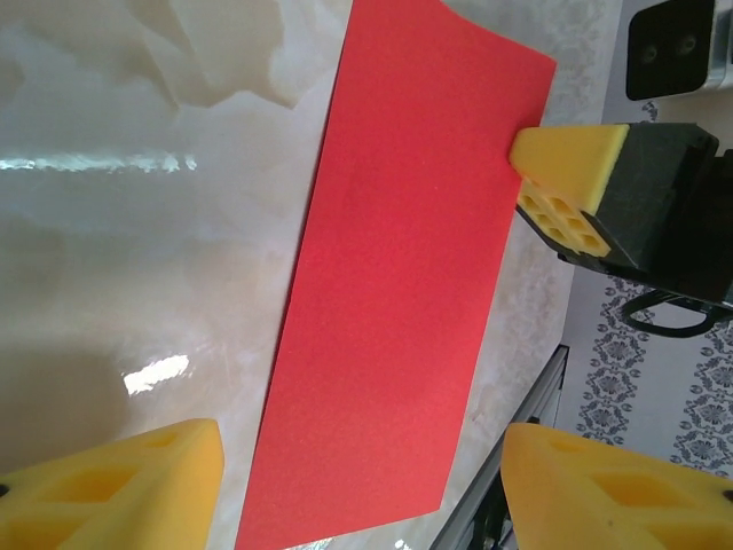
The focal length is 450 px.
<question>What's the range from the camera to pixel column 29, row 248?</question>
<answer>Approx. 3.0 inches.</answer>
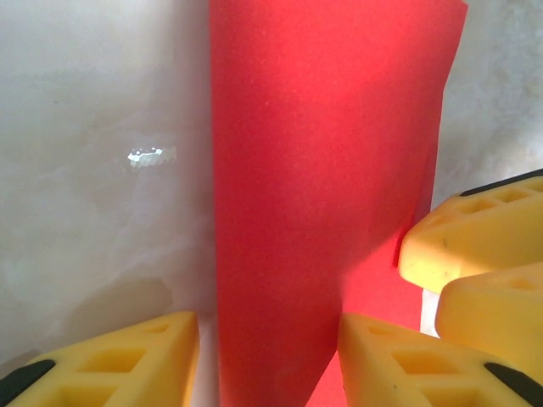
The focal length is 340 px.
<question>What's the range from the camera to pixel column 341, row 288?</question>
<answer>Approx. 4.3 inches.</answer>
